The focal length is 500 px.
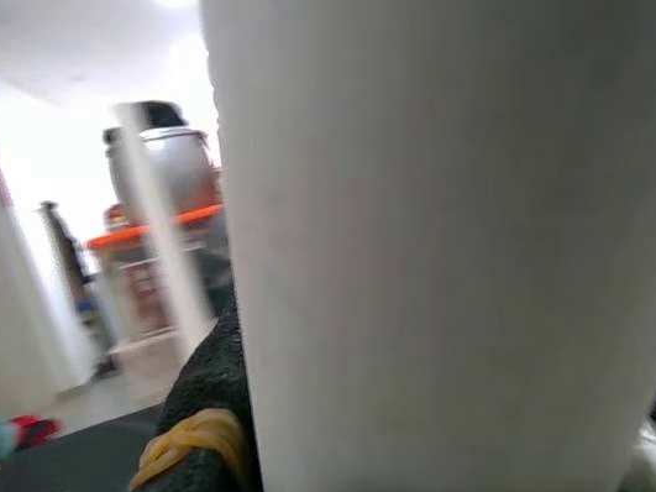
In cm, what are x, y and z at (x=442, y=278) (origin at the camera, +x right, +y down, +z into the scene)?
(1.2, 0.3, 5.2)

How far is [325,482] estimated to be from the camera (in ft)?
0.224

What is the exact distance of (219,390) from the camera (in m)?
0.077

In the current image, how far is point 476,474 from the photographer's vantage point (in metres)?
0.063

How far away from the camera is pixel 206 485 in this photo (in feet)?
0.221

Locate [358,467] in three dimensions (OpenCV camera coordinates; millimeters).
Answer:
(4, 29, 66)

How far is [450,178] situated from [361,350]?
22 mm

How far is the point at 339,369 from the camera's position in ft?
0.194

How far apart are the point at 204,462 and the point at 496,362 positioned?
0.137ft

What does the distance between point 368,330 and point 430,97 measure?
2.6 centimetres

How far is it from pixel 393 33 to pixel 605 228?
1.11 inches

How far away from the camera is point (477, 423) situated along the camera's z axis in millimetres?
59

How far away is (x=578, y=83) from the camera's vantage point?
0.044 m

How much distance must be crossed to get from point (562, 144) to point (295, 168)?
0.087 feet

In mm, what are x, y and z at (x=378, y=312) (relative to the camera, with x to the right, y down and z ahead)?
(6, 7, 54)

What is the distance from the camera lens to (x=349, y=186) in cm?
5.1

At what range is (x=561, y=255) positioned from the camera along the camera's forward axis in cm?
4.9

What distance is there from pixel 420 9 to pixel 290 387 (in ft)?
0.153
